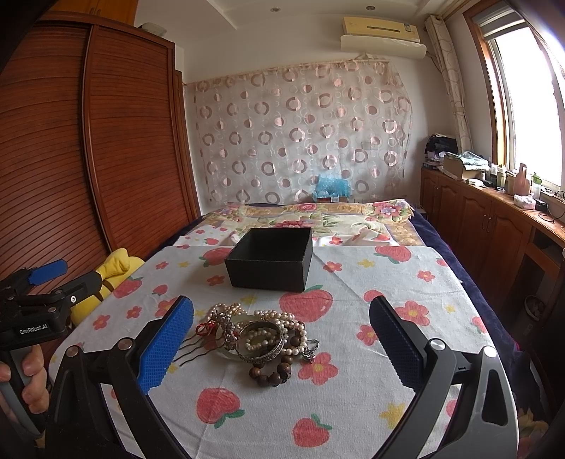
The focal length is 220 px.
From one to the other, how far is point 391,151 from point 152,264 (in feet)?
7.079

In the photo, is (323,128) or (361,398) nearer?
(361,398)

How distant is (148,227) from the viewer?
1.043 metres

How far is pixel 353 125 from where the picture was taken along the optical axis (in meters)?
1.826

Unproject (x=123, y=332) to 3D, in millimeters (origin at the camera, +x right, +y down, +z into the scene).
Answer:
(-259, 154, 262)

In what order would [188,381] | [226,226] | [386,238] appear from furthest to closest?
[226,226], [386,238], [188,381]

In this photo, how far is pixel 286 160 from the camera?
209.8cm

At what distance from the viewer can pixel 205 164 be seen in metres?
2.240

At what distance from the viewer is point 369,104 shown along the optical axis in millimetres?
1686

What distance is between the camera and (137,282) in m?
0.398

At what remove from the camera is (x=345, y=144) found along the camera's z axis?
194.0cm

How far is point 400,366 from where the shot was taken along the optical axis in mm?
66

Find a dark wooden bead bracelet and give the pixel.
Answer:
(274, 377)

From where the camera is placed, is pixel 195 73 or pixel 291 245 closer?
pixel 291 245

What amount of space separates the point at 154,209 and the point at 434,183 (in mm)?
2249

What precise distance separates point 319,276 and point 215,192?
2.241 meters

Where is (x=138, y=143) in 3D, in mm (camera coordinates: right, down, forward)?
(-773, -514, 910)

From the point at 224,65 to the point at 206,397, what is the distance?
2.611 metres
